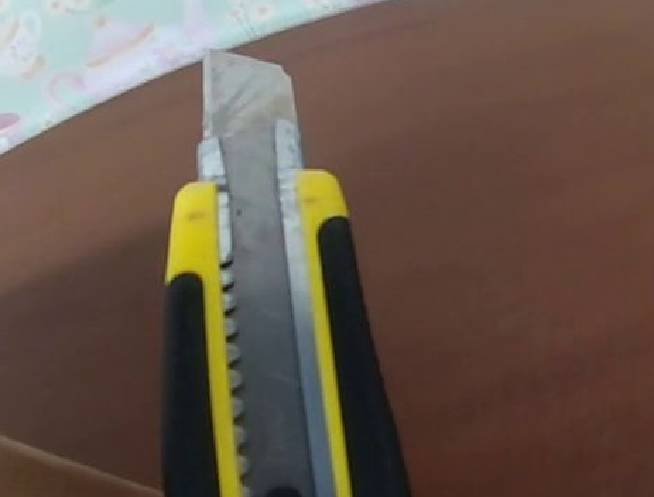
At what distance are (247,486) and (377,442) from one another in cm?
1.8

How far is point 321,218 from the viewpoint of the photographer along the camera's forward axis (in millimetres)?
93

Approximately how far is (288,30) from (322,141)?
0.114 meters

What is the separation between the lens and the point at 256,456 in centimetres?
7.3

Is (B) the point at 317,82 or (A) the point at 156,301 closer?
(A) the point at 156,301

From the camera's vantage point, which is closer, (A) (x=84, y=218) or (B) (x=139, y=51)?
(A) (x=84, y=218)

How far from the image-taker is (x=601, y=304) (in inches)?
8.37

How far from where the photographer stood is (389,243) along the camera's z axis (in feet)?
0.828

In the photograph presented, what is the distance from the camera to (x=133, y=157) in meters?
0.333

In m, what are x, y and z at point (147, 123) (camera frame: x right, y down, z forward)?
(-0.109, -0.079, 0.348)

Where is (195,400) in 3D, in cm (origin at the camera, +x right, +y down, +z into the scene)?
(-1.8, 2.0, 7.7)

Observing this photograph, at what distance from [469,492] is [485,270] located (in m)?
0.089

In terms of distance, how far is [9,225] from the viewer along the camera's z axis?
0.337m

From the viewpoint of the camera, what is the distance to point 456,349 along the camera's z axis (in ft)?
0.715

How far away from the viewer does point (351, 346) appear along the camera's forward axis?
0.081m

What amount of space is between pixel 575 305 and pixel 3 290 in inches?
11.71

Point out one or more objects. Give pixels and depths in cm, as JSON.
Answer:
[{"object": "utility knife", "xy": [269, 425], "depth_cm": 7.5}]

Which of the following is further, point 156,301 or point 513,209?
point 156,301
